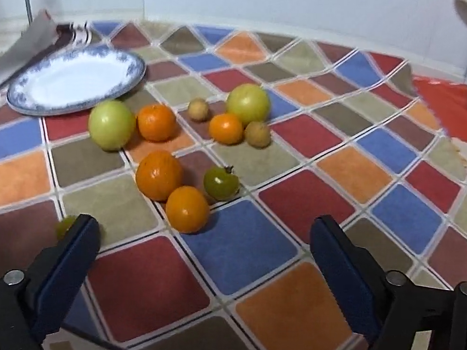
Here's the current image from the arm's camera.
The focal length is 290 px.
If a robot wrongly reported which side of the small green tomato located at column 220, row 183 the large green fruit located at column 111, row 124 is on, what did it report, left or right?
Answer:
Right.
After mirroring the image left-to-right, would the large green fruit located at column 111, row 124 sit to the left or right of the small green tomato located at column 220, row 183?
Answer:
Right.
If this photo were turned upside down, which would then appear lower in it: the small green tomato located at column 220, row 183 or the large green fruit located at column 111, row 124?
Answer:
The large green fruit.
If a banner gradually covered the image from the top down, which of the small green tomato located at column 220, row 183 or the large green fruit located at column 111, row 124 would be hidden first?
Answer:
The large green fruit.
